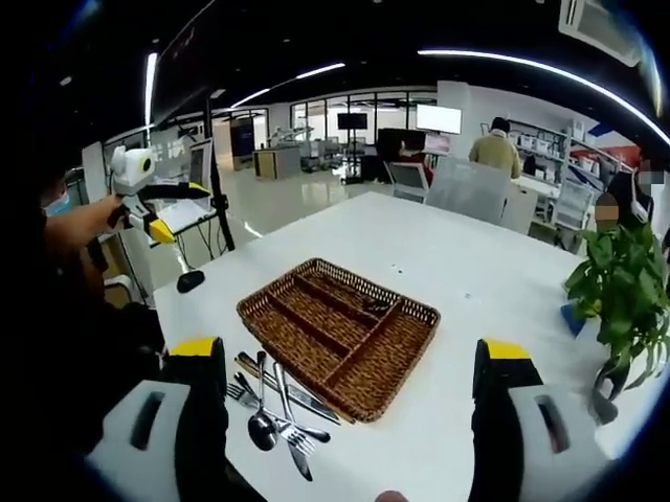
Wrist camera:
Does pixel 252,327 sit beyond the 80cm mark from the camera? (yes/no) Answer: No.
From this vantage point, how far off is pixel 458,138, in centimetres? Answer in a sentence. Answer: Looking through the camera, pixel 458,138 is about 443cm away.
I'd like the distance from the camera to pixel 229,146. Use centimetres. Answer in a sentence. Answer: In camera coordinates, pixel 229,146 has a depth of 550cm.
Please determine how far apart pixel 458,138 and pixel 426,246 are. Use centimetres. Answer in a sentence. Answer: The distance from pixel 458,138 to pixel 426,246 is 508cm.
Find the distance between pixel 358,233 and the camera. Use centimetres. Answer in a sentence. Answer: Pixel 358,233 sits 82cm from the camera.
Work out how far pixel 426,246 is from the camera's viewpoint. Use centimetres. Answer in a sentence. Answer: Looking through the camera, pixel 426,246 is about 73cm away.
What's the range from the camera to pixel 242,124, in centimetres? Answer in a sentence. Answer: From where the picture was taken, pixel 242,124 is about 540cm away.
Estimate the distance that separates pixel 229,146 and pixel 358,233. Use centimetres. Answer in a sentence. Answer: The estimated distance from pixel 358,233 to pixel 229,146 is 655cm.
